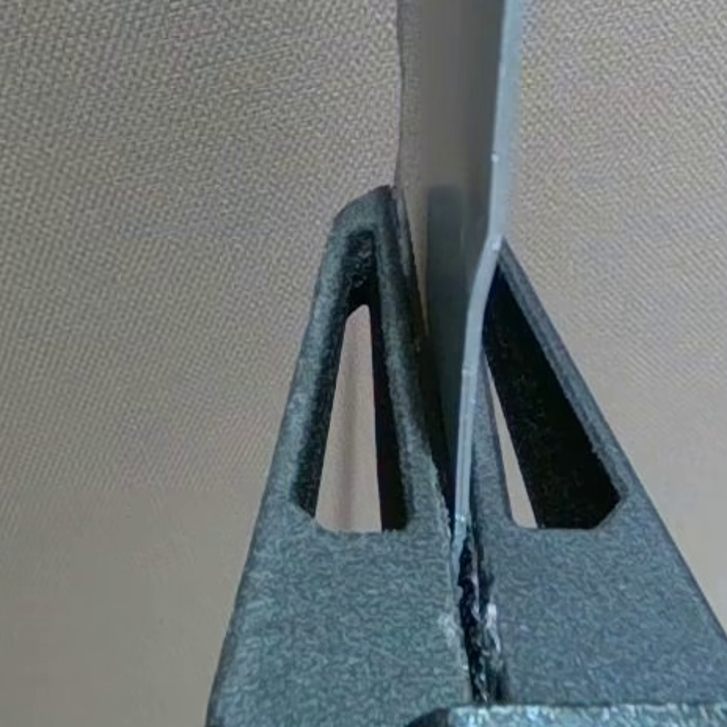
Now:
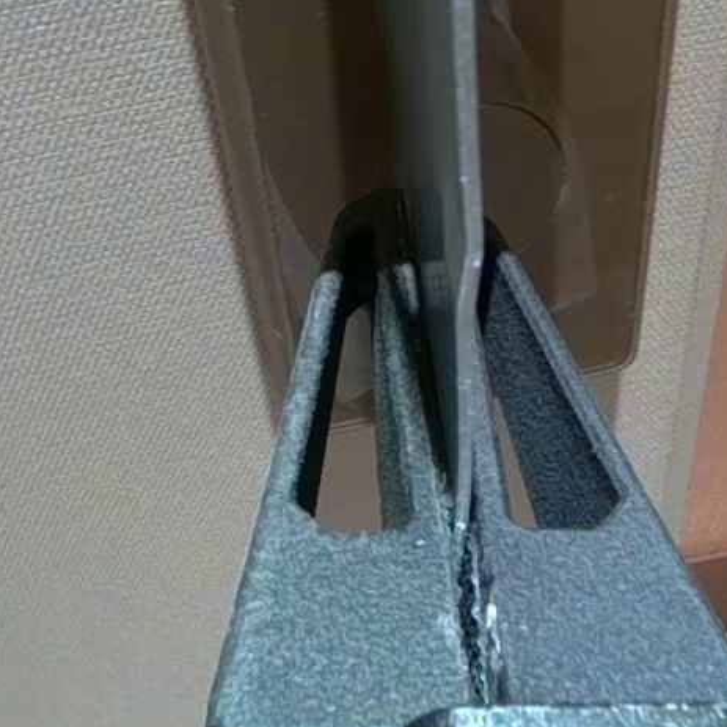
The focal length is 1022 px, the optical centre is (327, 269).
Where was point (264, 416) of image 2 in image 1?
out of view
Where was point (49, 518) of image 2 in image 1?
[710, 294]
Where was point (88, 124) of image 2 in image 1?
out of view
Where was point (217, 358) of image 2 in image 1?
out of view
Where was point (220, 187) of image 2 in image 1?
out of view
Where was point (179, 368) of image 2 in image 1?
out of view
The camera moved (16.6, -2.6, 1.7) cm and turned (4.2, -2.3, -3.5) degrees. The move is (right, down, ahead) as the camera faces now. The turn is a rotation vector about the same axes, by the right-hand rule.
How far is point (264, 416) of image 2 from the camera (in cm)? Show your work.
Same point in image 1: out of view, so can't triangulate
Depth ~ 22.1 cm
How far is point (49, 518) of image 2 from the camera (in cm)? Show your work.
Same point in image 1: (710, 294)
Lens distortion: small
With the camera's turn undone = (710, 294) rotated by (-4.2, 2.3, 3.5) degrees = (755, 395)
Shift in x = 755 - 49 = 706 px
Pixels from centre = 755 - 327 = 428 px
Depth = (focal length * move right - pixels from centre * move ahead) / shift = (1022 * 16.6 - 428 * 1.7) / 706 = (16965.2 - 727.6) / 706 = 16237.6 / 706 = 23.0 cm
